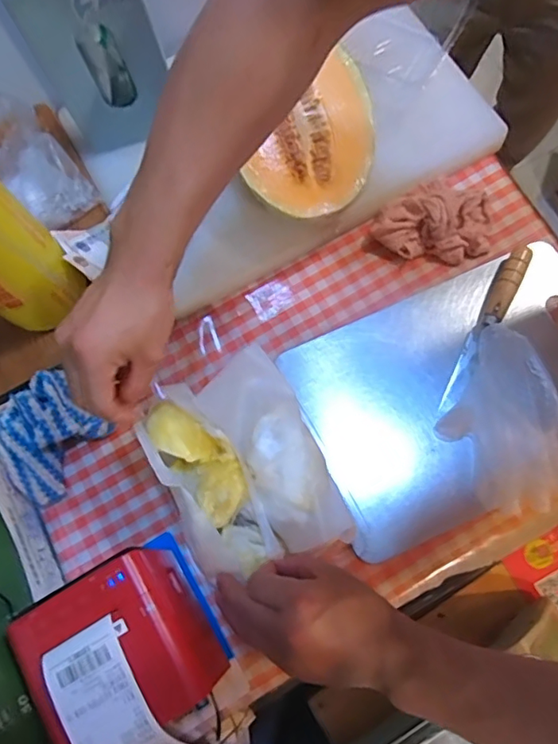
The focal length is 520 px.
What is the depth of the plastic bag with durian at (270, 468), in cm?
46.1
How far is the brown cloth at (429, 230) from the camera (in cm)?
57.4
